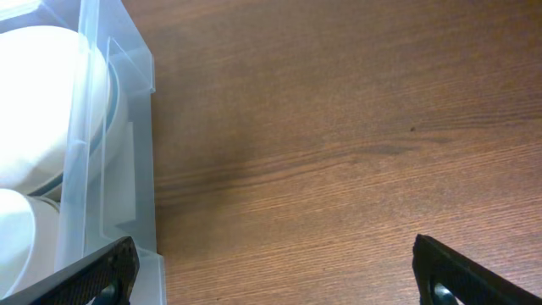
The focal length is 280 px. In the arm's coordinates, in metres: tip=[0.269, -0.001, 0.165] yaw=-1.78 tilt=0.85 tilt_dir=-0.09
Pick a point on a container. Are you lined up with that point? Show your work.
Container: at (121, 191)
Where the gripper would land if lowered straight down: (294, 265)
Gap right in the picture ≈ -0.189 m
Gap up in the picture ≈ 0.073 m
Picture right, in the arm's axes = (cos(yaw), sin(yaw)) = (cos(-1.78), sin(-1.78)) = (-0.208, -0.978)
Picture up, in the arm's axes = (-sin(yaw), cos(yaw)) = (0.978, -0.208)
Move = gap right × picture right + gap up × picture up = -0.189 × (-0.208, -0.978) + 0.073 × (0.978, -0.208) = (0.111, 0.170) m
Goal = tip + move = (0.269, -0.001) + (0.111, 0.170) = (0.380, 0.169) m
Length of the move = √(0.111² + 0.170²) = 0.203 m
Lined up (within 0.02 m)? 0.203 ≥ 0.02, so no
